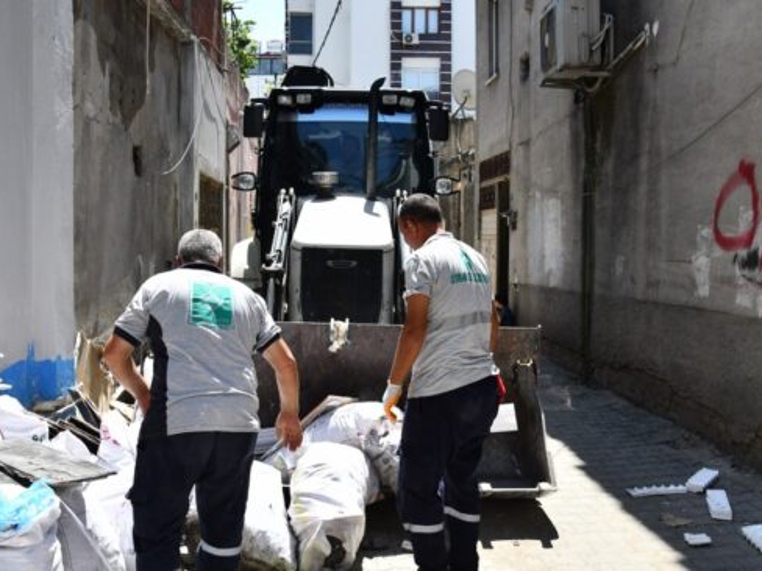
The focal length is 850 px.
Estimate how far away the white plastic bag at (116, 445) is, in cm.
423.4
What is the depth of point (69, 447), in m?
4.148
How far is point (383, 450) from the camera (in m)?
4.543
